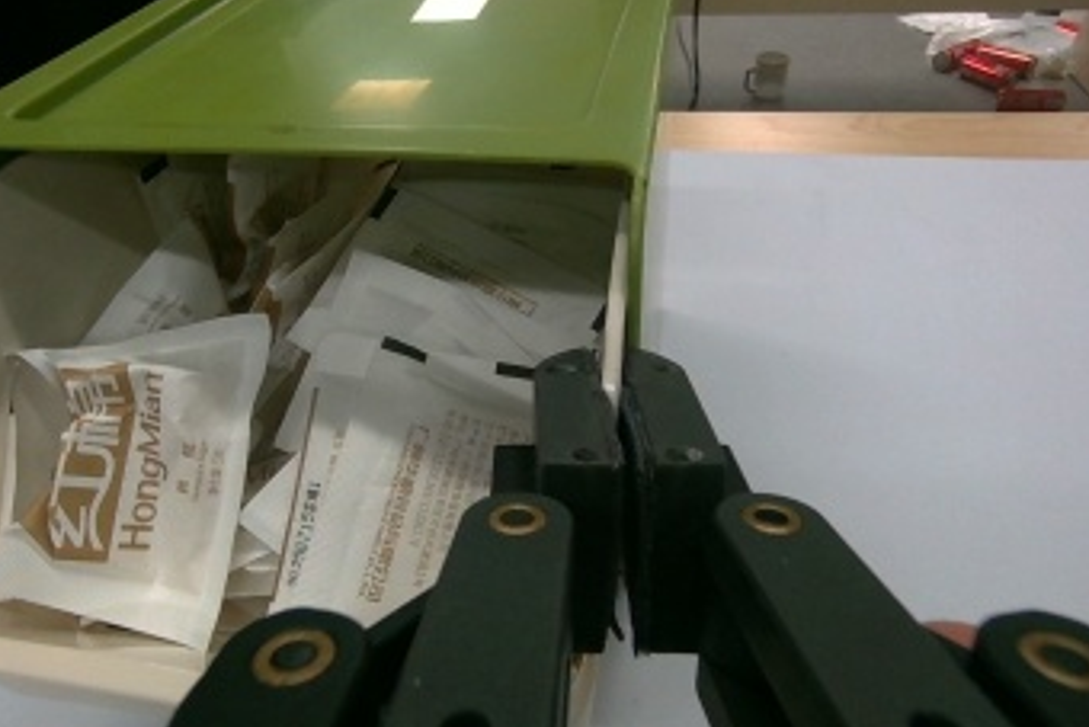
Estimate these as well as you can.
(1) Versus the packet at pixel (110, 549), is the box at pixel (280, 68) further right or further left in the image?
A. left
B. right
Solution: B
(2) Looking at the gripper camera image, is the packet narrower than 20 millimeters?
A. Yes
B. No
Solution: B
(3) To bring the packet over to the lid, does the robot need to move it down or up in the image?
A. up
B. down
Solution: A
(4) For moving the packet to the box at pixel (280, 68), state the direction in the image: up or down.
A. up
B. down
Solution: A
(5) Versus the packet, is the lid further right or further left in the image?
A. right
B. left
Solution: A
